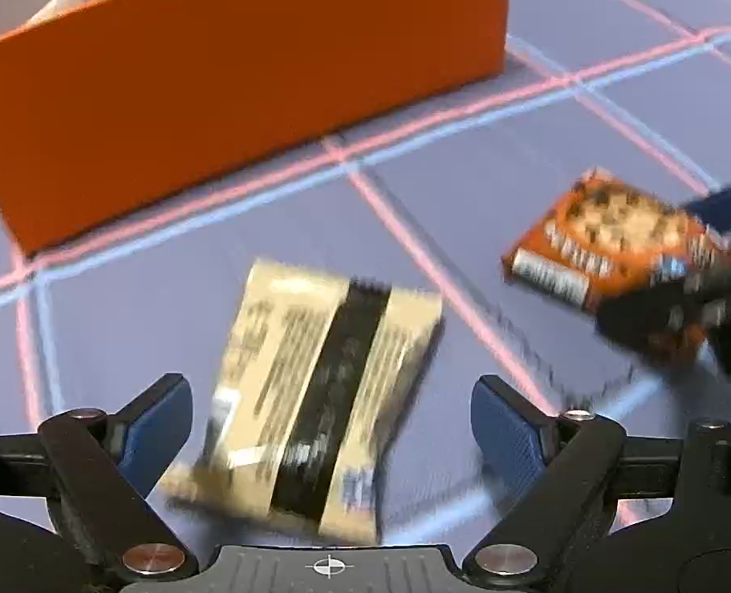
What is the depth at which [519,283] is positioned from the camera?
23.0 cm

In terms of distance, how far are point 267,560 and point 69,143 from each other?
0.213 meters

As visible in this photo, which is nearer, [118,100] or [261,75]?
[118,100]

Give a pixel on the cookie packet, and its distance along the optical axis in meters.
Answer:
(606, 240), 0.209 meters

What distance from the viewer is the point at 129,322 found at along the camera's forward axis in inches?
8.70

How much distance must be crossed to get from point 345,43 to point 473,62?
3.52 inches

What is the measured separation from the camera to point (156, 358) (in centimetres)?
21.0

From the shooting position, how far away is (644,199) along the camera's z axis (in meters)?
0.220

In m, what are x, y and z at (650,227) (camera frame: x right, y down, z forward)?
(0.109, -0.025, 0.209)

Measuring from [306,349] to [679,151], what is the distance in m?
0.232

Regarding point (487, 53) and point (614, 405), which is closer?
point (614, 405)

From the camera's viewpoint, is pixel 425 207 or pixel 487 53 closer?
pixel 425 207

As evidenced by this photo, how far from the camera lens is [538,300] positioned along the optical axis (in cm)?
22.4

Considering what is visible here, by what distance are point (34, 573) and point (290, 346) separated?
0.133m

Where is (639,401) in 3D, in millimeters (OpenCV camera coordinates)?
(96, 38, 193)

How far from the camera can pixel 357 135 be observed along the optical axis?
297 millimetres

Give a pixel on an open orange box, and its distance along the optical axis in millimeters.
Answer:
(229, 80), 243 millimeters

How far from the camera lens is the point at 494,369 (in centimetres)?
20.4

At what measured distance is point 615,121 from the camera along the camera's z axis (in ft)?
0.998
